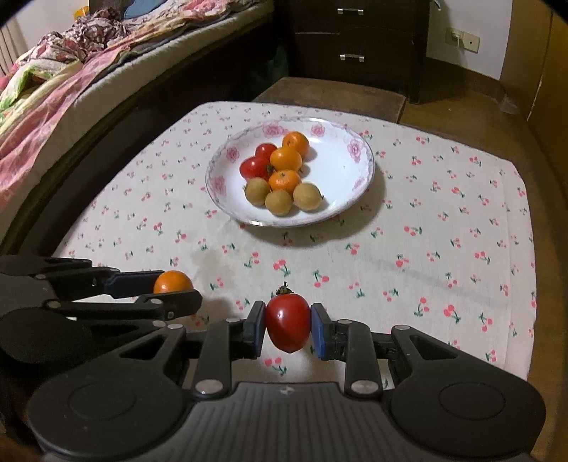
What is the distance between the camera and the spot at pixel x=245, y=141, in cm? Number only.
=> 33
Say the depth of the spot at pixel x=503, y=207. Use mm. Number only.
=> 241
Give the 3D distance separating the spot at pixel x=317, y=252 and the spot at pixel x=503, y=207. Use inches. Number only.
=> 10
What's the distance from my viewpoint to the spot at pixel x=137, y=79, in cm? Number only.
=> 38
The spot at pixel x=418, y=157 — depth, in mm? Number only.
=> 304
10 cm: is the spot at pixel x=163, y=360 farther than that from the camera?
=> no
